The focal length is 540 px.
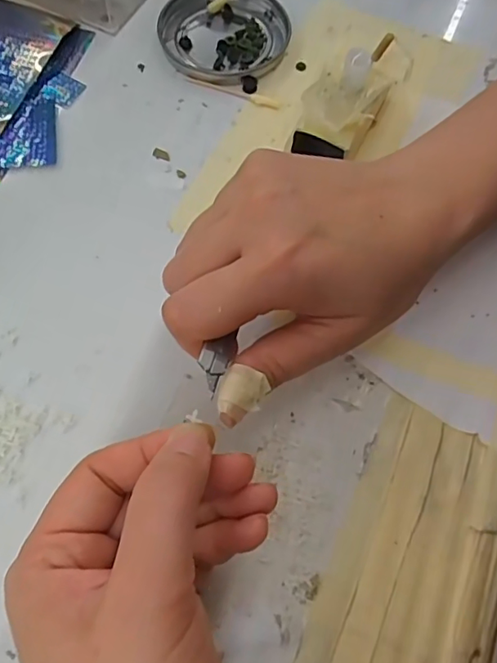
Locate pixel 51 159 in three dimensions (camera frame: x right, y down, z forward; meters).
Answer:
(-0.109, -0.095, 0.290)

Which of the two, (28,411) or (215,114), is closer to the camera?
(28,411)

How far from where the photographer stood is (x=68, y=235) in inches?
10.84

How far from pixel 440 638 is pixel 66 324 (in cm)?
20.5

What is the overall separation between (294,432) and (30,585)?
0.123 metres

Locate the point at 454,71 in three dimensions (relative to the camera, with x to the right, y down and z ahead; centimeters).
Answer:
(12.5, -16.0, 33.6)

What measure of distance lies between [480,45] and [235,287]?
27.4 cm

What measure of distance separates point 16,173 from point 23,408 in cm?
13.2

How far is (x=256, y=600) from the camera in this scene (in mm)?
216

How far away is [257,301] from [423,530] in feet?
0.390

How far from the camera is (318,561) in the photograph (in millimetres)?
221

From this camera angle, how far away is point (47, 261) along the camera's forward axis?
268mm

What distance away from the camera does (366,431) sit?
9.64 inches

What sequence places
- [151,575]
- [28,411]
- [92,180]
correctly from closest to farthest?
[151,575] → [28,411] → [92,180]

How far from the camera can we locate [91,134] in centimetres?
29.9

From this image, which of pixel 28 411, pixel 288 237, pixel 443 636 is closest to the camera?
pixel 288 237

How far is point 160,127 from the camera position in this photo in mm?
304

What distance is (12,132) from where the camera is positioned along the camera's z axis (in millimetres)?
294

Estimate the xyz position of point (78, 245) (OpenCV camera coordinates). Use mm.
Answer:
(-88, -45, 273)

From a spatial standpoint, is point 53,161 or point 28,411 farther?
point 53,161

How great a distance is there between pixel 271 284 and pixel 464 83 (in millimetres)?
237

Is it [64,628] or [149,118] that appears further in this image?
[149,118]

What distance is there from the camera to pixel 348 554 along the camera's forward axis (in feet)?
0.728
